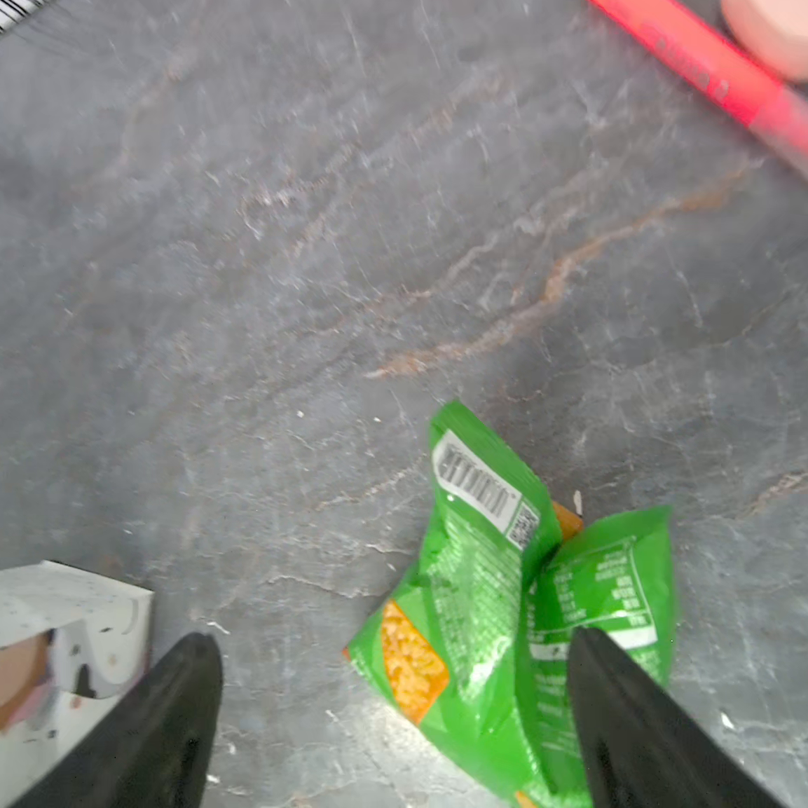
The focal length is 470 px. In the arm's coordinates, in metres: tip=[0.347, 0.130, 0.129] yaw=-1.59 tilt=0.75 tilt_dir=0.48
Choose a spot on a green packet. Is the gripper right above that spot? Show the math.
Green packet: at (460, 648)
Spot straight below the gripper: (467, 595)
Error right in the picture ≈ -0.004 m
Error up in the picture ≈ -0.016 m
Picture right, in the arm's axes = (cos(yaw), sin(yaw)) = (cos(-1.59), sin(-1.59)) = (-0.019, -1.000)
Picture up, in the arm's axes = (-sin(yaw), cos(yaw)) = (1.000, -0.019)
Move = error right · picture right + error up · picture up = -0.004 · (-0.019, -1.000) + (-0.016) · (1.000, -0.019) = (-0.016, 0.004) m
Target = tip + move = (0.347, 0.130) + (-0.016, 0.004) = (0.331, 0.134) m
Length of the move = √((-0.016)² + 0.004²) = 0.016 m
Lined up (within 0.02 m)? 0.016 < 0.02, so yes
